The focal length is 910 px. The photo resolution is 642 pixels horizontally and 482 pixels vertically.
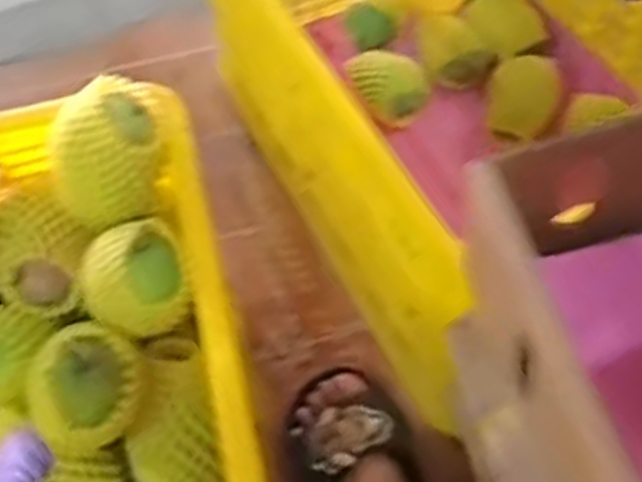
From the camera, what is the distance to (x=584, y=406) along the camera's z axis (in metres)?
0.371

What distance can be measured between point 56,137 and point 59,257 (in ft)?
0.298

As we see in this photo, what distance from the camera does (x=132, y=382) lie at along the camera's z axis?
636 mm

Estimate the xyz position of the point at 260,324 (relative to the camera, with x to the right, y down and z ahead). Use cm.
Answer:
(-5.8, 7.9, 93.0)

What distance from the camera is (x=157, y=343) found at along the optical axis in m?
0.670

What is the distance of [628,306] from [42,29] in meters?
0.906

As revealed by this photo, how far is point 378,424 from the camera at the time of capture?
2.562ft

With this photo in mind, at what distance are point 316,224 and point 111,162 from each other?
12.90 inches

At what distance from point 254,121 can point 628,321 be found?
644 millimetres

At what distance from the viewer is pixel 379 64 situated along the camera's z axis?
103.0 centimetres

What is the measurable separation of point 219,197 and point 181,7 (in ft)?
0.950

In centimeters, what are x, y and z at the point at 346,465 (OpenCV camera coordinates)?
(2.2, 17.5, 75.8)

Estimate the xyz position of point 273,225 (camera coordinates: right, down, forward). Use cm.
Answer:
(-5.0, -2.0, 100.3)

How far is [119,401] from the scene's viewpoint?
0.631 meters

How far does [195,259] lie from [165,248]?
0.038 metres

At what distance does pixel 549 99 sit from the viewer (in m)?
0.995

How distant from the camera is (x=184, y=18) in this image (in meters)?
1.149

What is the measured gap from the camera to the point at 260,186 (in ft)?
3.378
